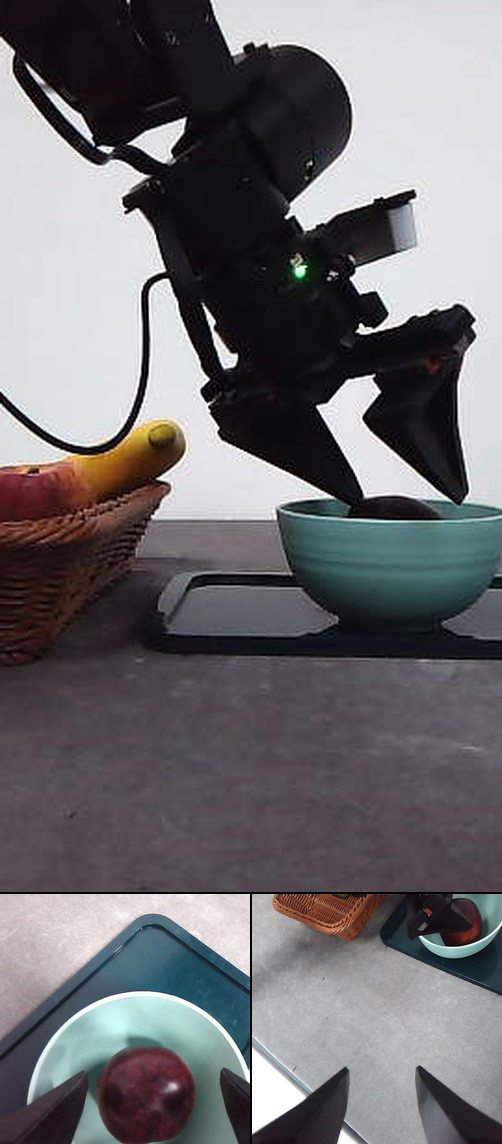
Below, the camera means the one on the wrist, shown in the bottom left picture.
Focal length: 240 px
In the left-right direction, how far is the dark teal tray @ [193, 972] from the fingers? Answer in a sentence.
I'd say 3cm right.

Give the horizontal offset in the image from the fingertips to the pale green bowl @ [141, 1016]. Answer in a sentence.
It's 1cm left.

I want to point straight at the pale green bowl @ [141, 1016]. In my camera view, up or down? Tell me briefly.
Up, in the image.

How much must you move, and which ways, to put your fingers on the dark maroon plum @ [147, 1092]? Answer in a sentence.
That's 1cm left, 1cm down and 0cm forward.

